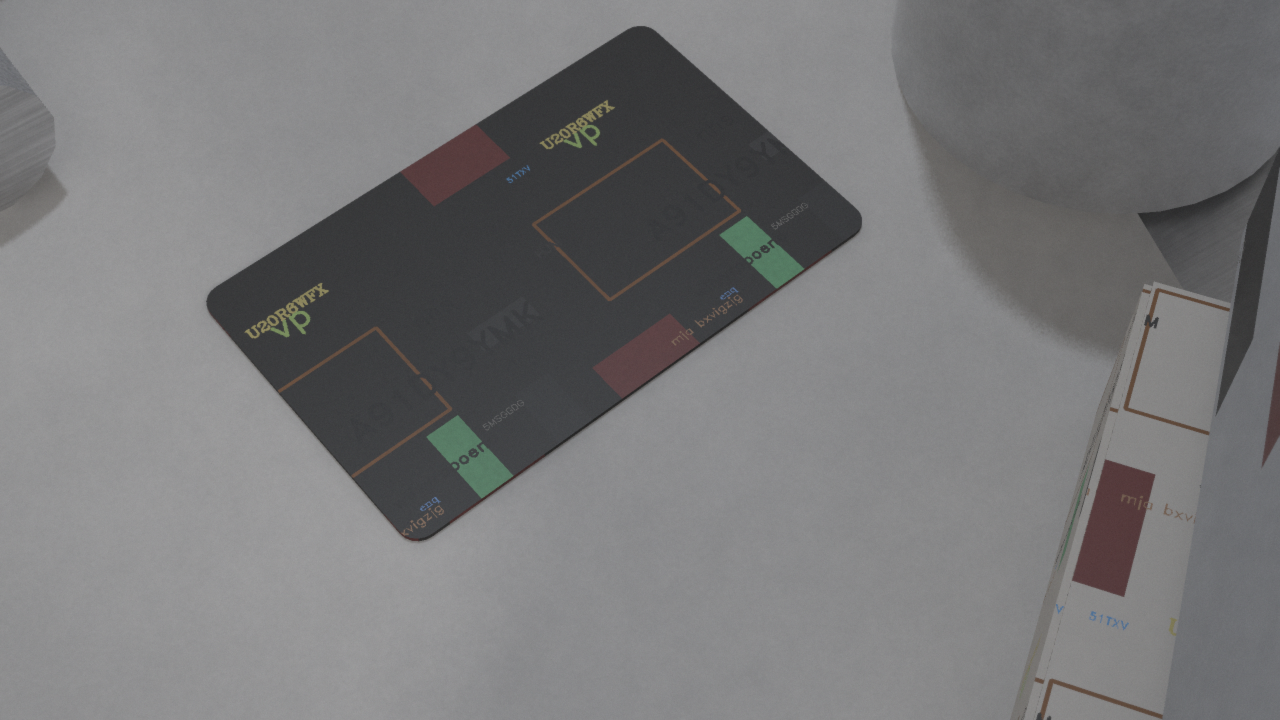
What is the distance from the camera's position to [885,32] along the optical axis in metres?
0.31

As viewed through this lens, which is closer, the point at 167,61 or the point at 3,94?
the point at 3,94

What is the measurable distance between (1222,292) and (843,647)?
84mm

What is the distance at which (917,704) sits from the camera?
0.25 m

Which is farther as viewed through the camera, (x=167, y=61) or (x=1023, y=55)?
(x=167, y=61)

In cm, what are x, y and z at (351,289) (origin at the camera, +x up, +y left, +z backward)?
(1.0, 4.3, -28.2)

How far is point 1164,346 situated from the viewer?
9.39 inches

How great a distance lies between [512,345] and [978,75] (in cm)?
7.9

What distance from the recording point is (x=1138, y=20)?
0.836 feet

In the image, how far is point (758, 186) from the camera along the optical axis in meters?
0.29

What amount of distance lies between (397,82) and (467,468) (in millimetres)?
73

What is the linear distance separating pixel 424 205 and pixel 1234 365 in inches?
4.92

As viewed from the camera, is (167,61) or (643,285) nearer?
(643,285)

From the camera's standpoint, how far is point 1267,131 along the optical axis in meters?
0.28

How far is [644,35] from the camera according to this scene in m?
0.31

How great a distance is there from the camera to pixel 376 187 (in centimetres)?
29.2

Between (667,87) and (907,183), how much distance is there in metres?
0.04

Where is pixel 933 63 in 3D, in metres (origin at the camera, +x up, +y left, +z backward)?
(0.045, -0.044, -0.287)

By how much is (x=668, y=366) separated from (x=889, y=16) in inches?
3.07

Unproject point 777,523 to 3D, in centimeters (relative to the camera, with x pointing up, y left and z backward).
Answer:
(-2.2, -1.9, -26.1)

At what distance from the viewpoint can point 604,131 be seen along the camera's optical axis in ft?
0.98
